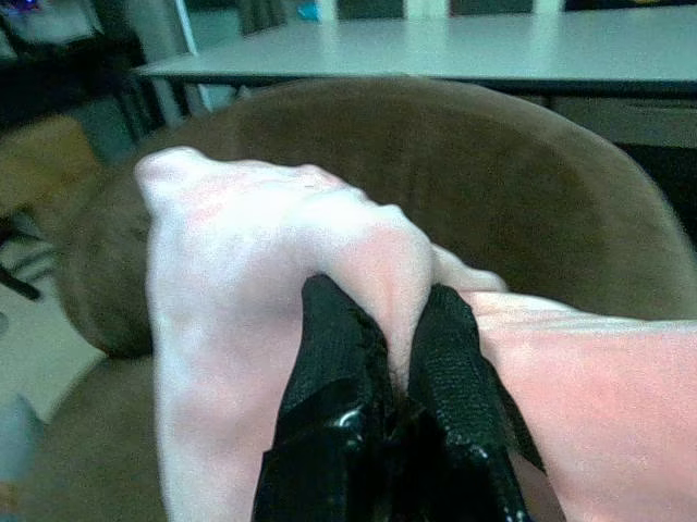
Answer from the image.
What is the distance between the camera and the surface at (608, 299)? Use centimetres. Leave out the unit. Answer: 39.8
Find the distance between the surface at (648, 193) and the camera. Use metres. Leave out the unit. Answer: 0.448
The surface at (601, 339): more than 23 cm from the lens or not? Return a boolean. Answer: false
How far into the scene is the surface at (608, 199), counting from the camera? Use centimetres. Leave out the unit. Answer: 44.5
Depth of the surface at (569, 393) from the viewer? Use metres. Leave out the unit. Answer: 0.084
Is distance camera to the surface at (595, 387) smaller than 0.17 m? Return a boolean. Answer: true
